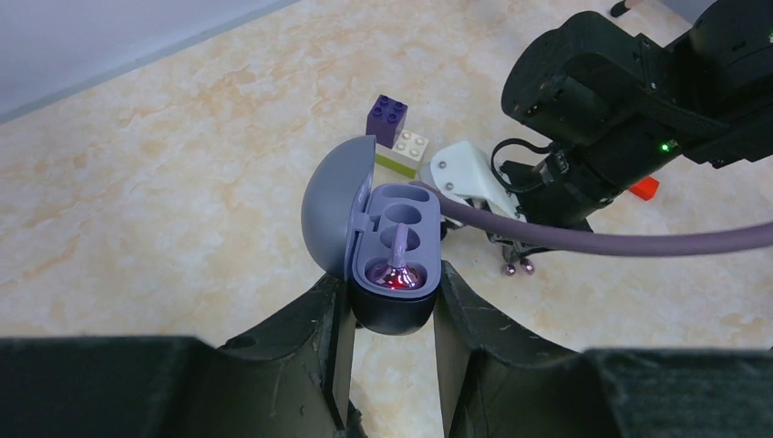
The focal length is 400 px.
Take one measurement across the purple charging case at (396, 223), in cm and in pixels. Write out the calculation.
Real span ≈ 4.4 cm
Opposite edges: (328, 273), (435, 195)
Apparent span = sqrt((435 - 328)^2 + (273 - 195)^2) = 132 px
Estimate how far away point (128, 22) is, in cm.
46.3
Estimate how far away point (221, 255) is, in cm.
39.7
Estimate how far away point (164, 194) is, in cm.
41.8
